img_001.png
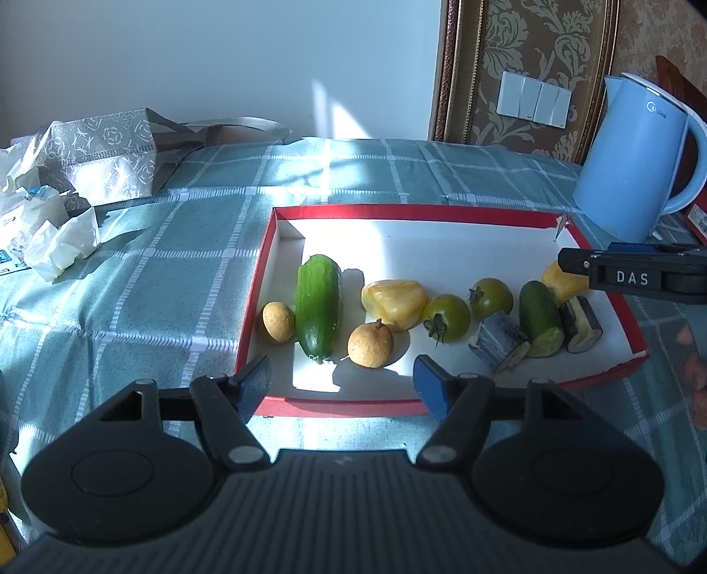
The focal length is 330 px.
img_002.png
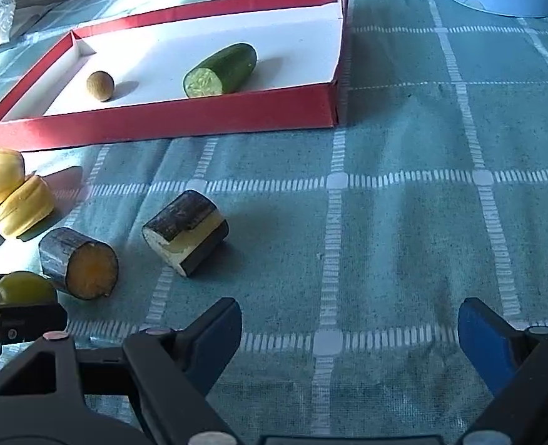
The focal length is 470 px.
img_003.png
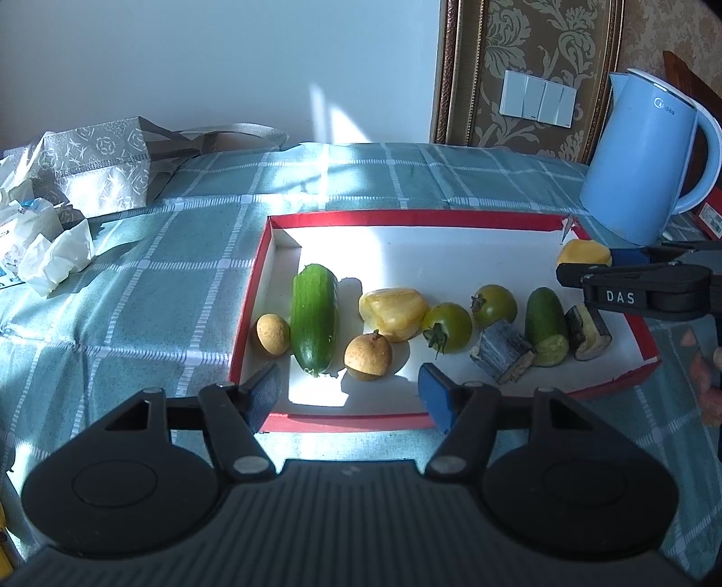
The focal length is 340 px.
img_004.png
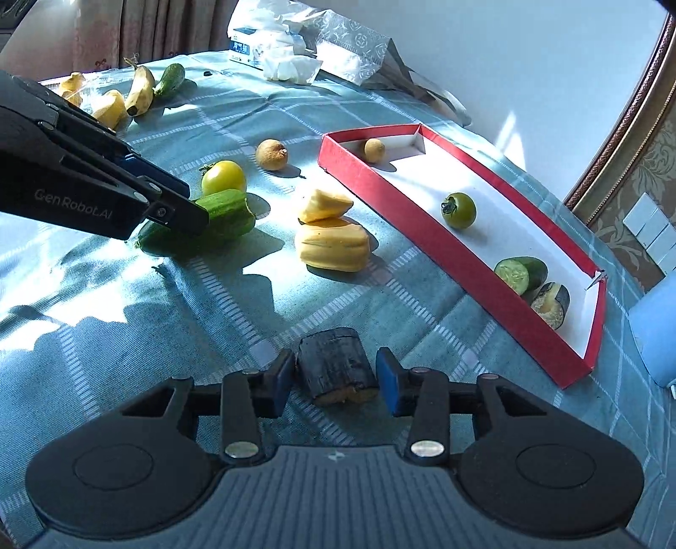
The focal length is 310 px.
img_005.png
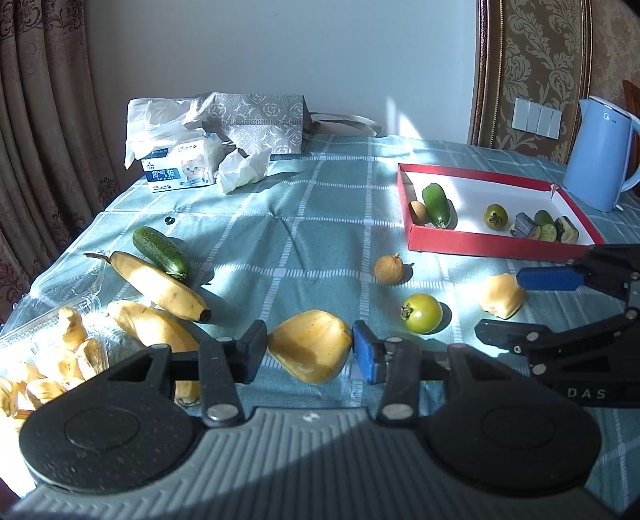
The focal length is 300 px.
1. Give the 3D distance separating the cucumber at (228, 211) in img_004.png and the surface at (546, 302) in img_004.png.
Roughly 25.3 centimeters
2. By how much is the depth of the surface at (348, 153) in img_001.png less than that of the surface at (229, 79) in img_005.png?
29.5 centimeters
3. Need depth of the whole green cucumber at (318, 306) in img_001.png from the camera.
Roughly 21.2 centimeters
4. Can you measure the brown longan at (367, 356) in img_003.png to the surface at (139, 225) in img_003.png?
Roughly 31.8 centimeters
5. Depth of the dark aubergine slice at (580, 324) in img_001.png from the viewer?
Roughly 20.1 centimeters
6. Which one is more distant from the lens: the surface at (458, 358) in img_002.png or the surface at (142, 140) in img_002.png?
The surface at (142, 140) in img_002.png
